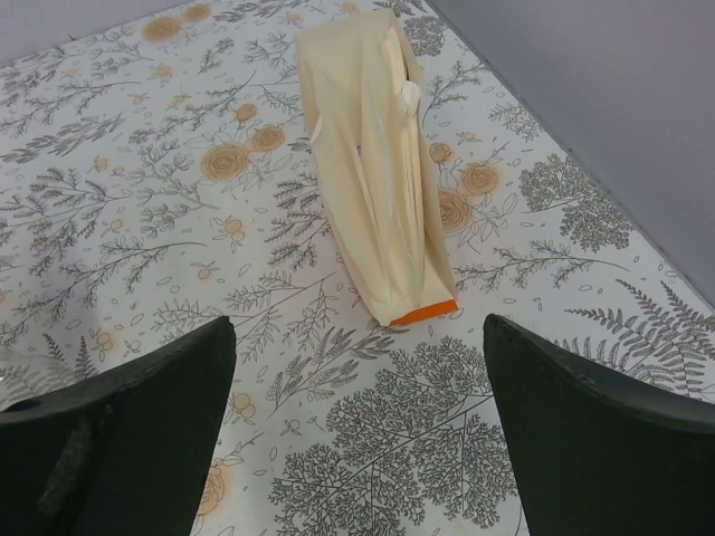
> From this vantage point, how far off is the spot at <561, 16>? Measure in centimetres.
I'd say 33.2 centimetres.
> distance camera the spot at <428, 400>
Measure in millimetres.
It's about 264 millimetres away.
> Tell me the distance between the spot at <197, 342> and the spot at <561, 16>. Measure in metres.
Approximately 0.363 metres.
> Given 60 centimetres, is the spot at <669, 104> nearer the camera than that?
Yep.
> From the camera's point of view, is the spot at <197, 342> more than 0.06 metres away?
Yep.
